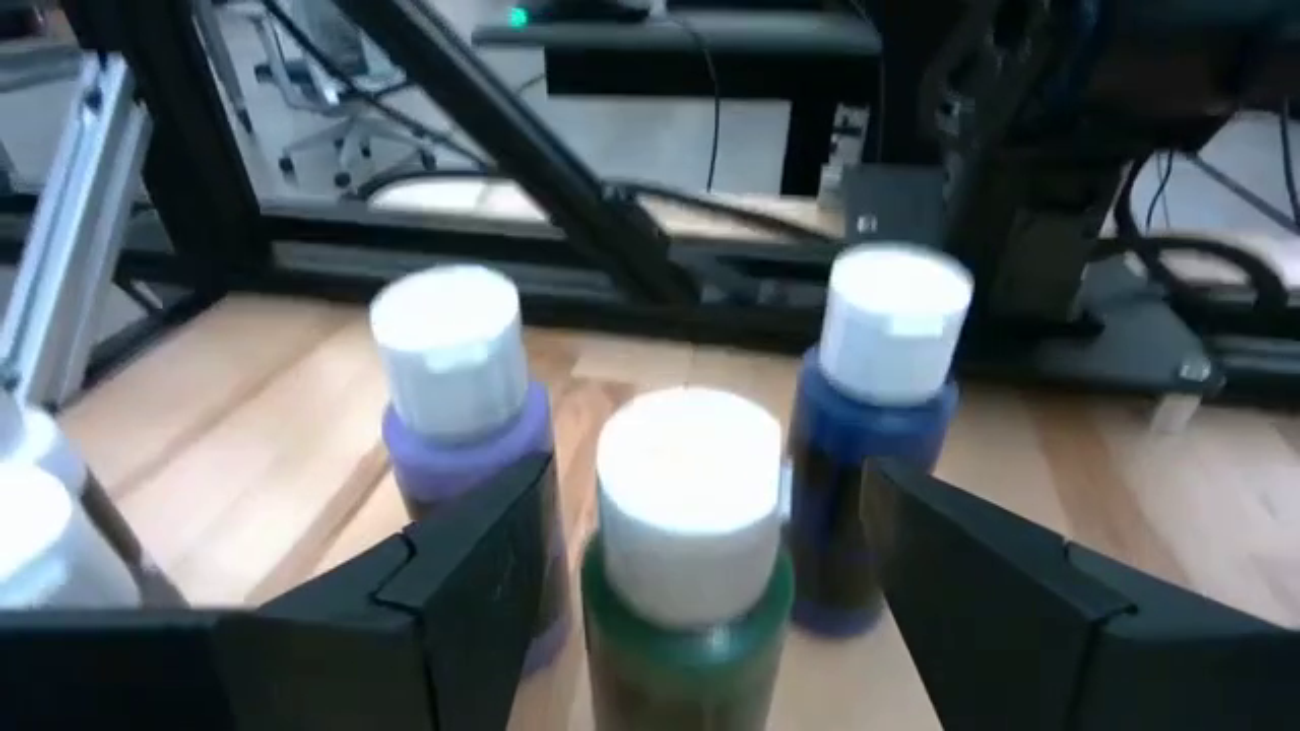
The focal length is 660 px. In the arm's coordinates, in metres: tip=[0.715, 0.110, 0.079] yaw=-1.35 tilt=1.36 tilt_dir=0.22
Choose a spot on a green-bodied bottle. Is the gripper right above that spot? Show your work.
Green-bodied bottle: pixel (689, 533)
Where the gripper would land: (714, 481)
Gap right in the image ~ -0.006 m
Gap up in the image ~ -0.023 m
Image right, in the arm's axes = (cos(yaw), sin(yaw)) = (cos(-1.35), sin(-1.35)) = (0.219, -0.976)
Image up, in the arm's axes = (-sin(yaw), cos(yaw)) = (0.976, 0.219)
Move = gap right * image right + gap up * image up = -0.006 * (0.219, -0.976) + (-0.023) * (0.976, 0.219) = (-0.024, 0.001) m
Target = tip + move = (0.715, 0.110) + (-0.024, 0.001) = (0.691, 0.111) m
Length of the move = sqrt((-0.024)**2 + 0.001**2) = 0.024 m
Lined up (within 0.02 m)? 0.024 >= 0.02, so no
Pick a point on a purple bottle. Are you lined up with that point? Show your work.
Purple bottle: pixel (458, 415)
Where the gripper would land: (714, 481)
Gap right in the image ~ -0.046 m
Gap up in the image ~ 0.014 m
Image right, in the arm's axes = (cos(yaw), sin(yaw)) = (cos(-1.35), sin(-1.35)) = (0.219, -0.976)
Image up, in the arm's axes = (-sin(yaw), cos(yaw)) = (0.976, 0.219)
Move = gap right * image right + gap up * image up = -0.046 * (0.219, -0.976) + 0.014 * (0.976, 0.219) = (0.004, 0.048) m
Target = tip + move = (0.715, 0.110) + (0.004, 0.048) = (0.719, 0.158) m
Length of the move = sqrt(0.004**2 + 0.048**2) = 0.048 m
Lined up (within 0.02 m)? 0.048 >= 0.02, so no
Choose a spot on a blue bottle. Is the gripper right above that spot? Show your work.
Blue bottle: pixel (878, 435)
Where the gripper would land: (714, 481)
Gap right in the image ~ 0.035 m
Gap up in the image ~ 0.025 m
Image right, in the arm's axes = (cos(yaw), sin(yaw)) = (cos(-1.35), sin(-1.35)) = (0.219, -0.976)
Image up, in the arm's axes = (-sin(yaw), cos(yaw)) = (0.976, 0.219)
Move = gap right * image right + gap up * image up = 0.035 * (0.219, -0.976) + 0.025 * (0.976, 0.219) = (0.032, -0.029) m
Target = tip + move = (0.715, 0.110) + (0.032, -0.029) = (0.747, 0.081) m
Length of the move = sqrt(0.032**2 + (-0.029)**2) = 0.043 m
Lined up (within 0.02 m)? 0.043 >= 0.02, so no
